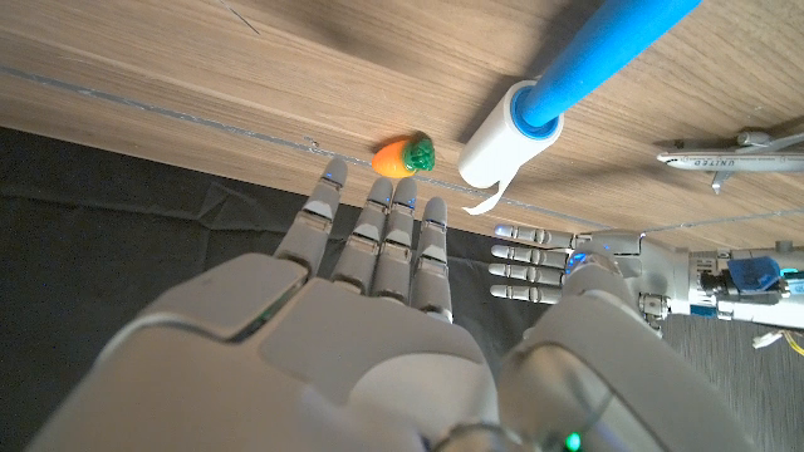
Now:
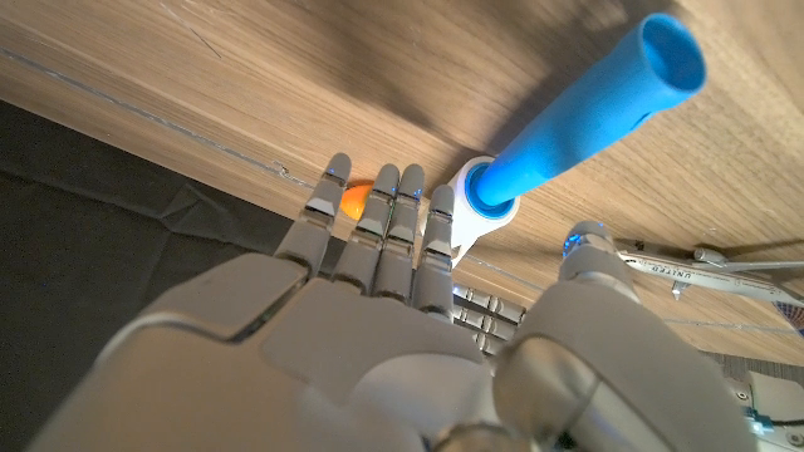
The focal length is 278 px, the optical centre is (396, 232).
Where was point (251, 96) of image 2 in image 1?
[287, 69]
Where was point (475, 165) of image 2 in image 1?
[518, 89]
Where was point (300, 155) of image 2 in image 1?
[332, 122]
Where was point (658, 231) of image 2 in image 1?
[700, 124]
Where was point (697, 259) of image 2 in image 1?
[741, 144]
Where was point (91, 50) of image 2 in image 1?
[126, 57]
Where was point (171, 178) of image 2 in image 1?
[197, 180]
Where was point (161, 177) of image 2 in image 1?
[188, 180]
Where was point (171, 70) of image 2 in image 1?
[206, 60]
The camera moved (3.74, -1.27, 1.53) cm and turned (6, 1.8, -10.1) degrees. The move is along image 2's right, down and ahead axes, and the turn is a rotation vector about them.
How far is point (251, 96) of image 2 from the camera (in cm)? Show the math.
In image 1: (287, 69)
Lens distortion: small, but non-square pixels can throw off triangulation
Estimated depth ≈ 21.1 cm
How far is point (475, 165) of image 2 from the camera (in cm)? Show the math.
In image 1: (518, 89)
Lens distortion: small, but non-square pixels can throw off triangulation
Estimated depth ≈ 19.4 cm
